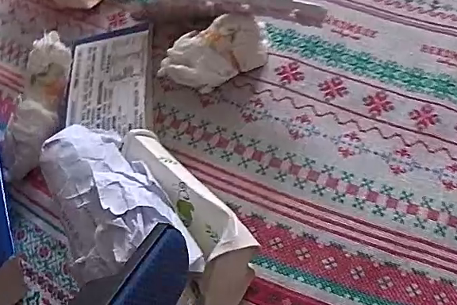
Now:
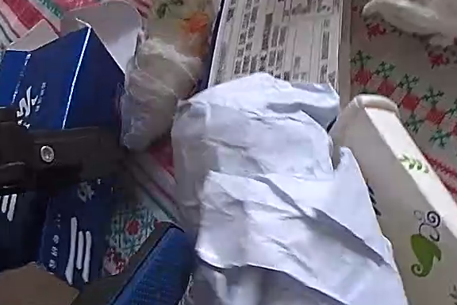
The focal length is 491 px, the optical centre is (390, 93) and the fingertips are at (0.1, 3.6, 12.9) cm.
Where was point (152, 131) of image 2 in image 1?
[29, 163]
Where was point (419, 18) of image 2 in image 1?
[189, 75]
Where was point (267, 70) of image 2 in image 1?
[101, 116]
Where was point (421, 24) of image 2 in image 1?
[191, 78]
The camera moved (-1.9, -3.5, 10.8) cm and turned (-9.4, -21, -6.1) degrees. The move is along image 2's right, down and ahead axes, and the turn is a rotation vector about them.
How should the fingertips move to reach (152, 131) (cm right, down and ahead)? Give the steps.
In image 1: (29, 163)
Lens distortion: too large to triangulate
Estimated depth ≈ 18.6 cm
Right of the camera ≈ -9.9 cm
Down from the camera ≈ 1.6 cm
From the fingertips = (right, down, depth) - fingertips = (-9.9, 1.6, 18.6) - (0.1, 3.6, 12.9) = (-10.0, -2.0, 5.7) cm
Would closing now pinch that exact spot? no
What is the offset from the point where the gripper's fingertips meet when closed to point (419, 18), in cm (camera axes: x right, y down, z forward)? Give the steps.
In image 1: (189, 75)
Lens distortion: too large to triangulate
Estimated depth ≈ 16.3 cm
Right of the camera = (x - centre x) · depth / focal length = (419 - 390) · 16.3 / 491 = 1.0 cm
Down from the camera = (y - centre y) · depth / focal length = (18 - 93) · 16.3 / 491 = -2.5 cm
From the fingertips = (right, down, depth) - fingertips = (1.0, -2.5, 16.3) - (0.1, 3.6, 12.9) = (0.9, -6.1, 3.4) cm
Would closing now pinch that exact spot? no
